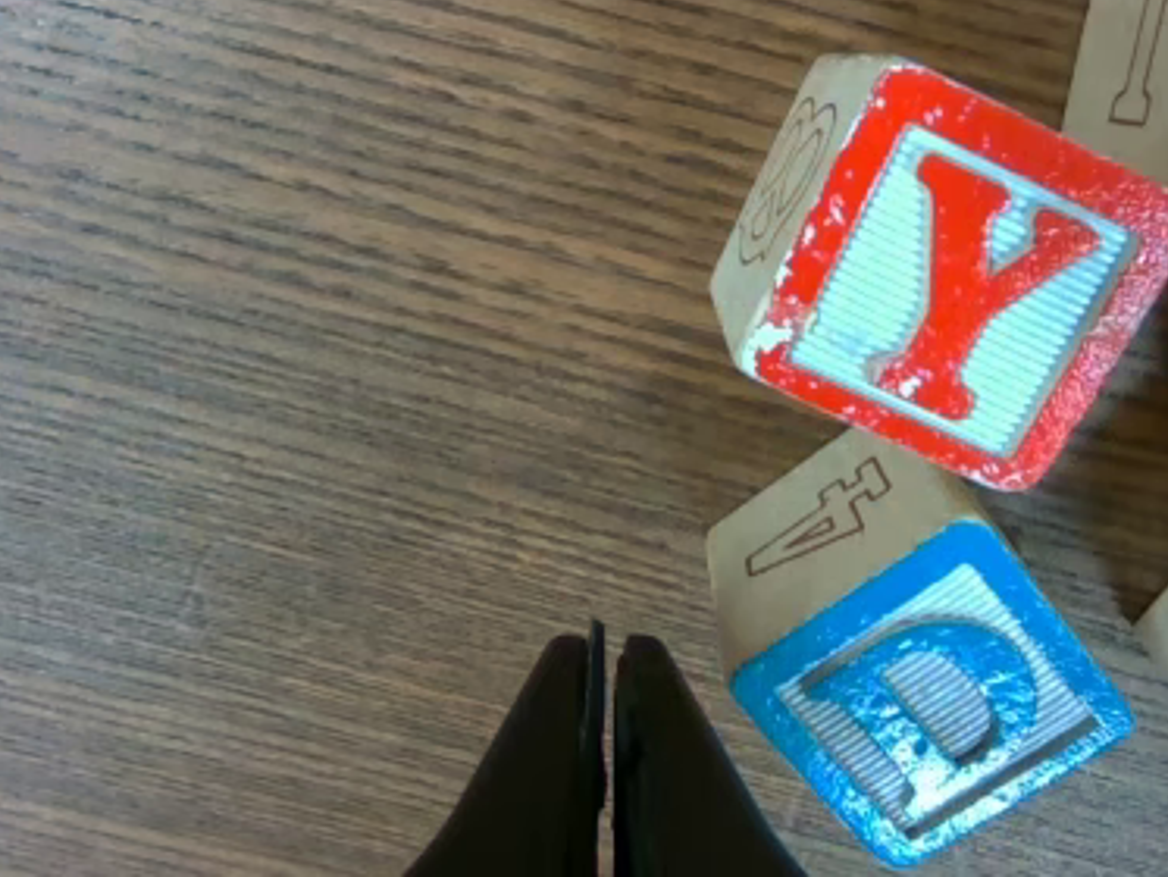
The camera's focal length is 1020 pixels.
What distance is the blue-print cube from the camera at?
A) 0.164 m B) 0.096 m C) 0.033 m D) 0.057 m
B)
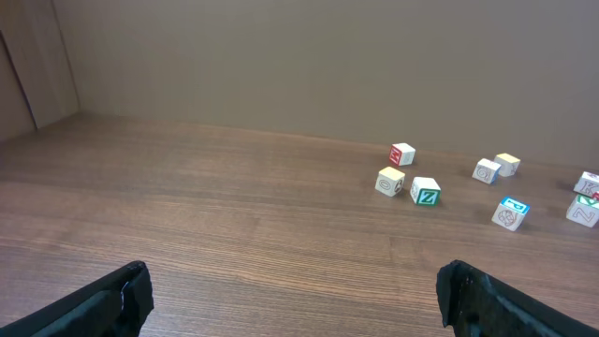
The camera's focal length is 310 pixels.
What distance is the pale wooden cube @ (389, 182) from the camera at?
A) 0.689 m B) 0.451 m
B)
